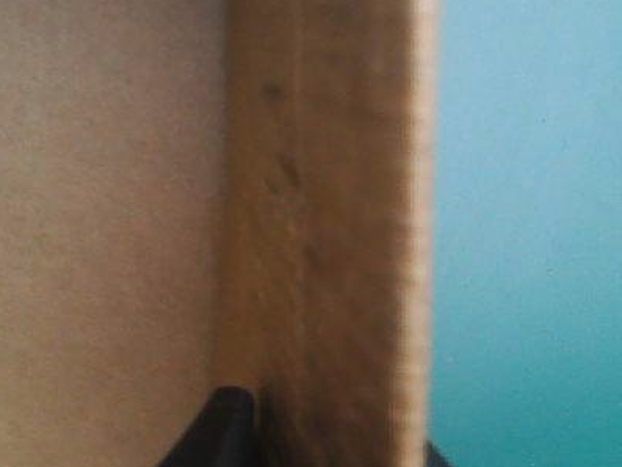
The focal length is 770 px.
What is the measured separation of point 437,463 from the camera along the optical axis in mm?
95

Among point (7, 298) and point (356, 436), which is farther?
point (7, 298)

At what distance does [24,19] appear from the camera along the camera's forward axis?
0.173 metres

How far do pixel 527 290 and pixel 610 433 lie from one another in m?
0.055

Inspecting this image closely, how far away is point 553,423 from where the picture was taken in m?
0.243

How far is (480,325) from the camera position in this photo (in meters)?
0.235

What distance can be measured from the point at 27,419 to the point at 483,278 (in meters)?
0.133

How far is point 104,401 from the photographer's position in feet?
0.590

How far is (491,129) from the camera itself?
228 millimetres

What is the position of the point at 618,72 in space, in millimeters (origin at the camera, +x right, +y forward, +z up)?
(91, 234, 48)

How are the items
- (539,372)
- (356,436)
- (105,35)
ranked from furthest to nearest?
(539,372) > (105,35) > (356,436)

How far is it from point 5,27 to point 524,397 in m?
0.178

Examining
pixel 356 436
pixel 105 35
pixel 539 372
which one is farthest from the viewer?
pixel 539 372

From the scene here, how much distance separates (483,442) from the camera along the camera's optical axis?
0.239 metres

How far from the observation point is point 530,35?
22.7 cm

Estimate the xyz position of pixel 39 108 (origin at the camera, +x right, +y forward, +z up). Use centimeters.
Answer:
(-6.1, 17.3, 2.8)

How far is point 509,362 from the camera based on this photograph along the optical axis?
23.8 cm

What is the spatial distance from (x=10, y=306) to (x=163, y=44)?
6.9 cm

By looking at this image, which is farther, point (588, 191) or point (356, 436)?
point (588, 191)

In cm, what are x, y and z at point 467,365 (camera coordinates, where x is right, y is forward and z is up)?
(4.7, 23.5, -4.0)

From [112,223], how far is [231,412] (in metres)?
0.083
